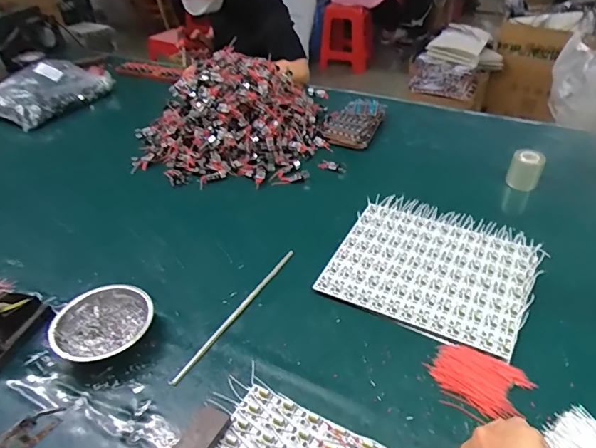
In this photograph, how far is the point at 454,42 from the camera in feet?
7.573

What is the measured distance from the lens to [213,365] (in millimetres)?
606

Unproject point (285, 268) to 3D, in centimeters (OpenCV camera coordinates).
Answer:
(-1.9, 7.4, 73.3)

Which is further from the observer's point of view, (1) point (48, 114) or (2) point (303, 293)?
(1) point (48, 114)

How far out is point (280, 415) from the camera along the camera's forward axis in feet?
1.752

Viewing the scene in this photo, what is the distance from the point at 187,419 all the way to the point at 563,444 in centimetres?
43.8

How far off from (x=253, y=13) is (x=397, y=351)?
119.7cm

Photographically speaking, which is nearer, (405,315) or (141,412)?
(141,412)

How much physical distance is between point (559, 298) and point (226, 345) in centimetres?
50.8

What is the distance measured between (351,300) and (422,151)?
1.659 feet

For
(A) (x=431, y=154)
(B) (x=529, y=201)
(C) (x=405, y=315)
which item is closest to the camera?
(C) (x=405, y=315)

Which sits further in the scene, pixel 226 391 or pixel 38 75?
pixel 38 75

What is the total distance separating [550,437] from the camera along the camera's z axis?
0.479 metres

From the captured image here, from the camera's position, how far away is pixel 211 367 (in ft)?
1.978

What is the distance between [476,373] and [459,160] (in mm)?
597

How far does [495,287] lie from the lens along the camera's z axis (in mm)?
660

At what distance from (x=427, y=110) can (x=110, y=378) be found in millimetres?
988

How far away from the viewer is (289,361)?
23.82 inches

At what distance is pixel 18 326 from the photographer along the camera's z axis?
26.62 inches

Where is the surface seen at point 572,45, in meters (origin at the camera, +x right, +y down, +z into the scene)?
(1.301, -0.844, 2.038)

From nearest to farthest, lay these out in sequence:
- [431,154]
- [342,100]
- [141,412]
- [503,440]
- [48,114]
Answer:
[503,440], [141,412], [431,154], [342,100], [48,114]

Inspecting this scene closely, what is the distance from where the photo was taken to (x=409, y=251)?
2.411ft

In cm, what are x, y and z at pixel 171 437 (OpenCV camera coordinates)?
(-15.0, 25.3, 52.2)
